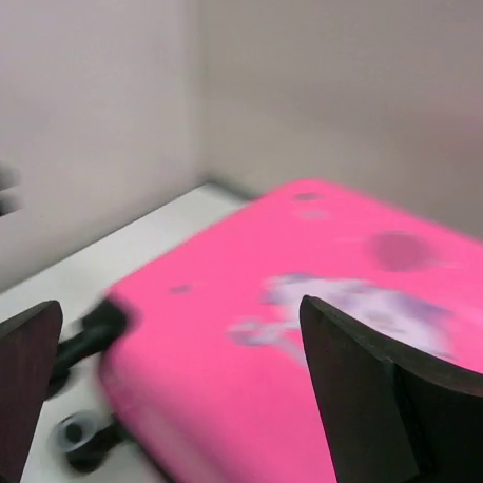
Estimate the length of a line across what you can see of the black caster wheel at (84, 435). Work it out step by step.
Actual span: about 6.7 cm
Edge pixels: (67, 418), (105, 457)
Span in the image = sqrt((105 - 67)^2 + (457 - 418)^2) = 54 px
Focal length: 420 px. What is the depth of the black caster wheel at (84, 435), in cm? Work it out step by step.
Distance = focal length * actual span / span in the image = 420 * 6.7 / 54 = 52.1 cm
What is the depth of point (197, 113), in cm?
89.8
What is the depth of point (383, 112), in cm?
63.2
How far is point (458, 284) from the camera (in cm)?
41.5
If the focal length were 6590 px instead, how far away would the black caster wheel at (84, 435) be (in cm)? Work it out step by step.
Distance = focal length * actual span / span in the image = 6590 * 6.7 / 54 = 817.6 cm
